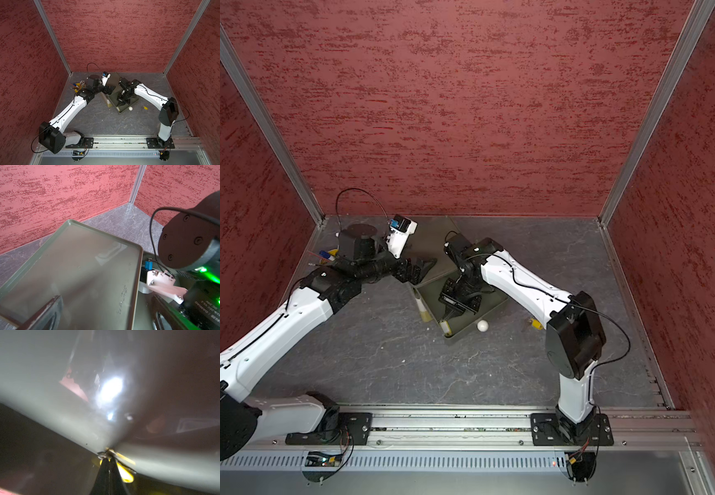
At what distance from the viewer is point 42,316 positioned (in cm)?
6.5

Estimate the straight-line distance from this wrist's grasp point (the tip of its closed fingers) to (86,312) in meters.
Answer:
0.067

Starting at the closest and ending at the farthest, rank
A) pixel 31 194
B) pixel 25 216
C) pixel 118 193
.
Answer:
pixel 31 194, pixel 25 216, pixel 118 193

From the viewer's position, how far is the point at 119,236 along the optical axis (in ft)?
1.748

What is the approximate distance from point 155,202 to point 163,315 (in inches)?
29.62

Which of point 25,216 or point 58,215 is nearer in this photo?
point 25,216

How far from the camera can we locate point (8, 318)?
11.6cm

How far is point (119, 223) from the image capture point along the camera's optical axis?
594mm

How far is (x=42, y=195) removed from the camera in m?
0.355

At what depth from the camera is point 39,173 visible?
1.017 ft

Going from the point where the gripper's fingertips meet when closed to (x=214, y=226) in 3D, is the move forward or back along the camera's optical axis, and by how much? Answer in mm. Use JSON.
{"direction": "back", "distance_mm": 26}

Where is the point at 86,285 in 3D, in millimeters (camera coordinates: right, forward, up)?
(-41, 159, -62)

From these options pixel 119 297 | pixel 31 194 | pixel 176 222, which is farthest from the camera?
pixel 31 194

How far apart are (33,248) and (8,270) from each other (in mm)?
110

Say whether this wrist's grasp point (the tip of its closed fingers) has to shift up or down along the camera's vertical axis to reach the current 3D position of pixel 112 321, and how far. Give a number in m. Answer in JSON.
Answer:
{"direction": "down", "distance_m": 0.052}

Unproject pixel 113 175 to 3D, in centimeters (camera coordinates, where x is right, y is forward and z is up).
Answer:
(2.0, 53.0, 38.6)

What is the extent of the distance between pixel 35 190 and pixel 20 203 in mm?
71

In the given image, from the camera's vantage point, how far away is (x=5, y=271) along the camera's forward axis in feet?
1.093

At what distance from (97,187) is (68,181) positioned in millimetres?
163

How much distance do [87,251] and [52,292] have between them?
0.091m

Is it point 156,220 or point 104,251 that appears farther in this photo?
point 156,220

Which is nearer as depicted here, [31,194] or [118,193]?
[31,194]

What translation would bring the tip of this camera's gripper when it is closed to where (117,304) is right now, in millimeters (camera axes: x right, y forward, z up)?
(15, 56, -36)

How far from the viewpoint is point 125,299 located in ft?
0.517

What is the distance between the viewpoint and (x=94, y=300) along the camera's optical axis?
14.9cm

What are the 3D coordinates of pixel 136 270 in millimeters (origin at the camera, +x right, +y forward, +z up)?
(53, 191, -44)

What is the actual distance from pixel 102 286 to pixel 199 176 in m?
0.685
